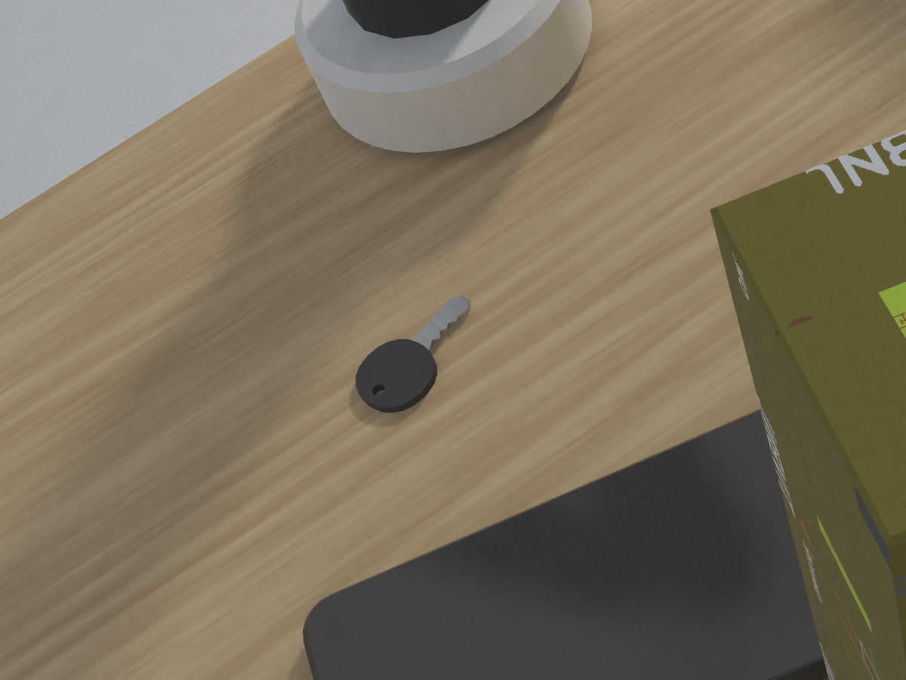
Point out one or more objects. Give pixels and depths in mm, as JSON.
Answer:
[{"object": "key", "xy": [407, 363], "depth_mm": 450}]

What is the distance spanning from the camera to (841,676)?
313 mm

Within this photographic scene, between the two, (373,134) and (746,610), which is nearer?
(746,610)

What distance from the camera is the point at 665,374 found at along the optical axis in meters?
0.425

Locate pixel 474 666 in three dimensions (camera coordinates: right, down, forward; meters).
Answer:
(0.005, 0.079, 0.380)

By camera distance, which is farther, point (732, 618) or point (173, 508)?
point (173, 508)

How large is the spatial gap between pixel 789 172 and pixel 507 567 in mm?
149

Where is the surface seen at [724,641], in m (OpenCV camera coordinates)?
(0.063, 0.070, 0.364)

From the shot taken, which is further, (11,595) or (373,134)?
(373,134)

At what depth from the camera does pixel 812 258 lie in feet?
0.700

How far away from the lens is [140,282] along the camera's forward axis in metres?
0.508

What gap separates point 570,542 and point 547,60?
0.549ft

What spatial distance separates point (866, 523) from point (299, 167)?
1.143ft

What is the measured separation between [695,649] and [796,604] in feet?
0.084

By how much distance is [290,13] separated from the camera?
200.6 centimetres

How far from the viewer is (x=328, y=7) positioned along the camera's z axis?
508mm

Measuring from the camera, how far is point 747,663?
0.359m

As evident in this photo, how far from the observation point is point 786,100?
47.2 centimetres
